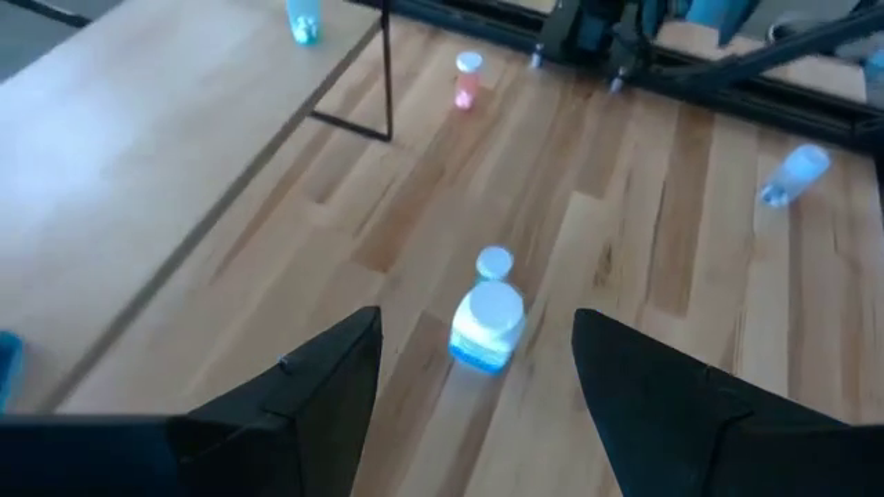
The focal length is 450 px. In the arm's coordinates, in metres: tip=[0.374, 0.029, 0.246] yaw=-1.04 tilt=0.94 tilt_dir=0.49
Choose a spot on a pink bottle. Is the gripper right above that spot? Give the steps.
Pink bottle: pixel (467, 57)
Going straight down, the gripper lands at: (443, 475)
Error right in the picture ≈ 0.022 m
Error up in the picture ≈ 0.402 m
Picture right, in the arm's axes = (cos(yaw), sin(yaw)) = (cos(-1.04), sin(-1.04)) = (0.506, -0.862)
Picture up, in the arm's axes = (-sin(yaw), cos(yaw)) = (0.862, 0.506)
Move = error right × picture right + error up × picture up = 0.022 × (0.506, -0.862) + 0.402 × (0.862, 0.506) = (0.358, 0.184) m
New position = tip + move = (0.374, 0.029) + (0.358, 0.184) = (0.732, 0.213) m
Length of the move = √(0.358² + 0.184²) = 0.403 m
Lined up (within 0.02 m)? 0.403 ≥ 0.02, so no
